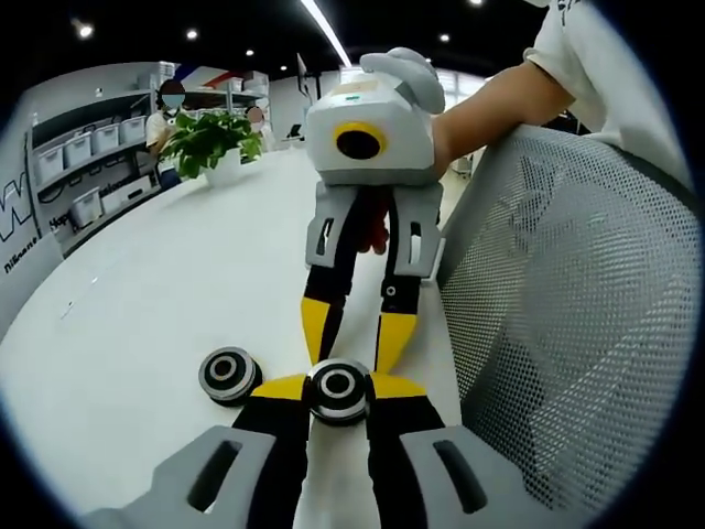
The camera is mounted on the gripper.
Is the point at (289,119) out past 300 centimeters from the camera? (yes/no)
Yes.
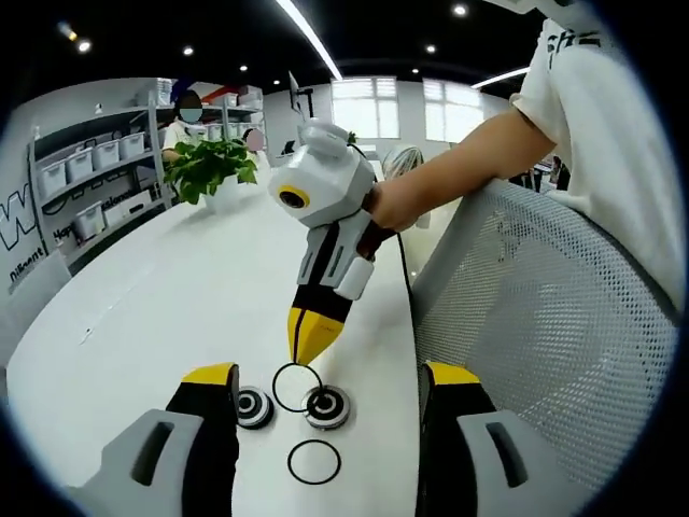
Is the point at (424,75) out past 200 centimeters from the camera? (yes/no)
Yes.
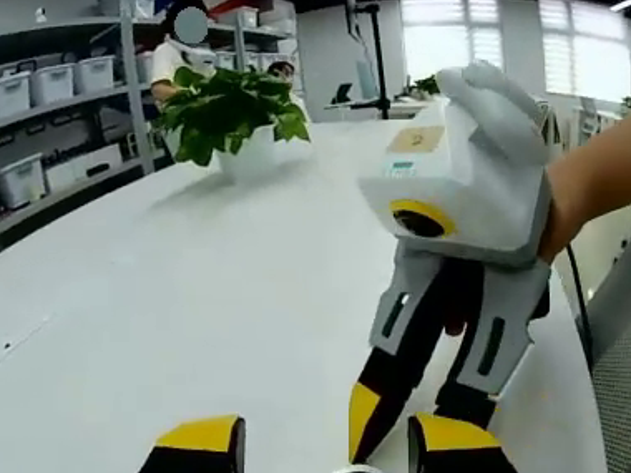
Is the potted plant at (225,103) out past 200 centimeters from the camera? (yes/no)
No.
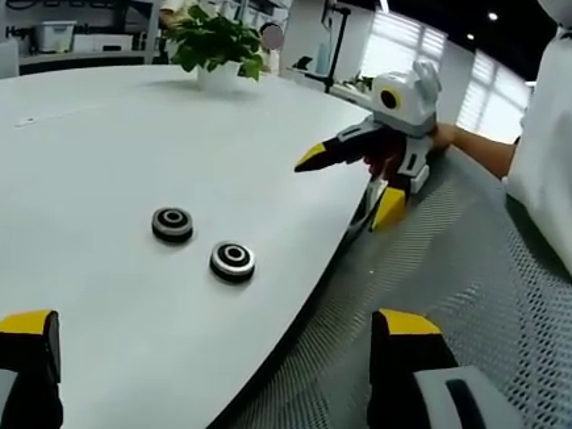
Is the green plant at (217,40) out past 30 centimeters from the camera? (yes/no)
Yes.
